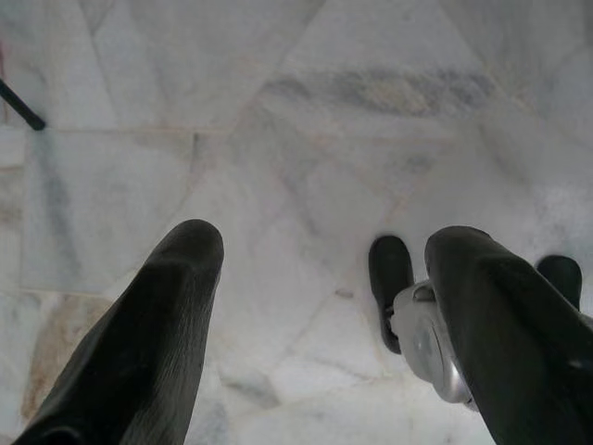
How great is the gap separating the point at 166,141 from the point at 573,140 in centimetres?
67.8

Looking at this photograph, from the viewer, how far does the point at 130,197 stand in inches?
26.98

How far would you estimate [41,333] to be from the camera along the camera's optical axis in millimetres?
706

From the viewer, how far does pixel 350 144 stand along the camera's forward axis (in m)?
0.635

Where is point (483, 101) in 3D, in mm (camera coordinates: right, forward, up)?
(300, 612, 198)

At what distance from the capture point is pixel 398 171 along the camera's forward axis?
62.5 centimetres

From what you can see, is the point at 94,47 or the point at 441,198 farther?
the point at 94,47

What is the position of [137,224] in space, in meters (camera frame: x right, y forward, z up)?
(-0.292, 0.684, -0.004)

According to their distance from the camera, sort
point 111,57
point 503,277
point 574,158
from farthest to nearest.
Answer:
point 111,57 > point 574,158 > point 503,277

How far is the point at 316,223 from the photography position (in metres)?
0.640

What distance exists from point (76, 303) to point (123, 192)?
0.740ft

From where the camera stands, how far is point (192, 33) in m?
0.669

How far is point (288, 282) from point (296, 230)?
0.089m

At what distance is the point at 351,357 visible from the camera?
2.073 feet

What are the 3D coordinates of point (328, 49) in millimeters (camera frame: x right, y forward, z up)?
(50, 640, 294)

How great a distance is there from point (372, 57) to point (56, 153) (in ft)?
1.965

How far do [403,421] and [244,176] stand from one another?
48.9cm

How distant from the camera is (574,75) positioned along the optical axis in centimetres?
59.8

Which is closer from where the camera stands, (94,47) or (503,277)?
(503,277)

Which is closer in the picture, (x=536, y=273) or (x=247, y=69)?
(x=536, y=273)

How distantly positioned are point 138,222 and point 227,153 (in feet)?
0.677

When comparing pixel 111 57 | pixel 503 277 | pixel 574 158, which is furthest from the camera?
pixel 111 57

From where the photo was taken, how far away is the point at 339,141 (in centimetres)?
63.7
